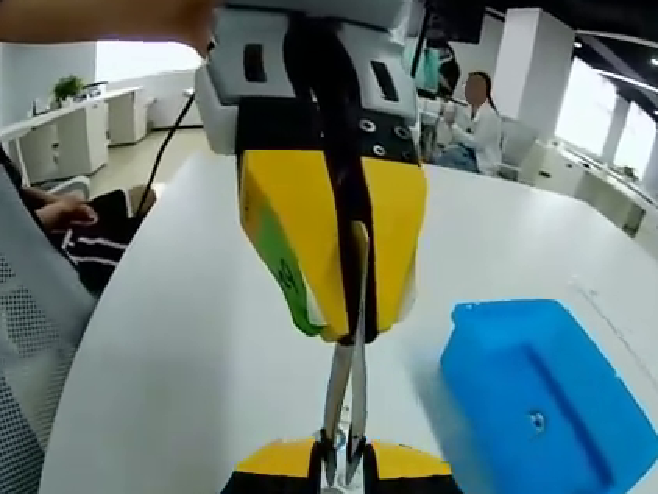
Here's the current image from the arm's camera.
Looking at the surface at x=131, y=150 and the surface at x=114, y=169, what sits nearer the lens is the surface at x=114, y=169.
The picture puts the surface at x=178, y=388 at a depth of 0.19 meters.
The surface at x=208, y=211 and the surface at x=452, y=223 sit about 0.35 meters from each other.
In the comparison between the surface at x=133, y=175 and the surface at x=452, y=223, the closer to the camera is the surface at x=452, y=223.
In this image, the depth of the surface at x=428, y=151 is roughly 2.17 meters.
